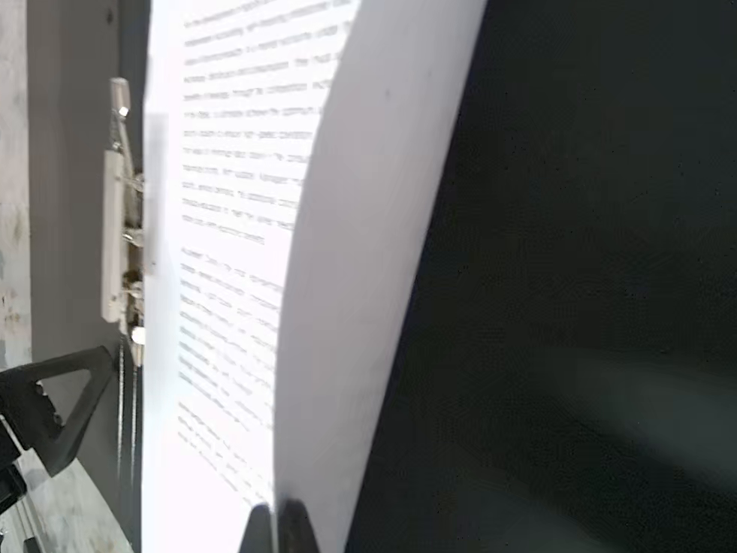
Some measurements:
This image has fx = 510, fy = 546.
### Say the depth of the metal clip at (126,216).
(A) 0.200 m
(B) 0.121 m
A

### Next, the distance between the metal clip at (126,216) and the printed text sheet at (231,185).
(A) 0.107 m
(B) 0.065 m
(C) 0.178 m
B

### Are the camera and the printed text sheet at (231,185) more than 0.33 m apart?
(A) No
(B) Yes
A

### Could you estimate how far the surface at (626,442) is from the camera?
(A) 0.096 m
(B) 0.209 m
A

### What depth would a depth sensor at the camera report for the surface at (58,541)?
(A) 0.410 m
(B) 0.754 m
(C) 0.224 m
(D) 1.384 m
A

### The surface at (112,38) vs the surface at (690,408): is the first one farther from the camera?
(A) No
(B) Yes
B

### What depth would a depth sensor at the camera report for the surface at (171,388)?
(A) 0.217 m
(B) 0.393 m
A

